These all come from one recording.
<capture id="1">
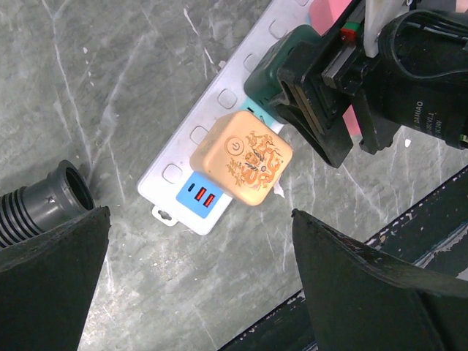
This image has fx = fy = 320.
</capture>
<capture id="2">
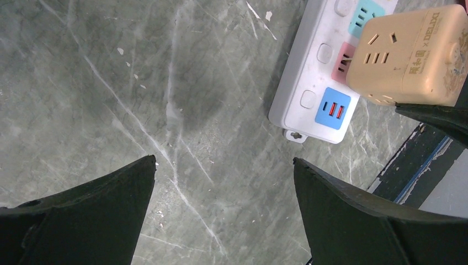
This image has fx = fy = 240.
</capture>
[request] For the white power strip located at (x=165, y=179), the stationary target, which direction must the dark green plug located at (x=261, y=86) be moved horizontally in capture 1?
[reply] Left
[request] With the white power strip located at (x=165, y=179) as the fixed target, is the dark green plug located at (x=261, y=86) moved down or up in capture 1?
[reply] Down
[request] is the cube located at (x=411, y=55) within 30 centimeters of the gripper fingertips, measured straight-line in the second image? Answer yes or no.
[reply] Yes
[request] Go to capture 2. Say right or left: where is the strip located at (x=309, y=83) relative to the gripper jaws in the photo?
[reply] Right
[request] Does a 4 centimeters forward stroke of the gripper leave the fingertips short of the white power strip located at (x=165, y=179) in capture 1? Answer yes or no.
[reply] Yes
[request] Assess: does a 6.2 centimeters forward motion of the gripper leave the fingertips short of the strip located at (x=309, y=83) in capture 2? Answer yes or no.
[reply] Yes
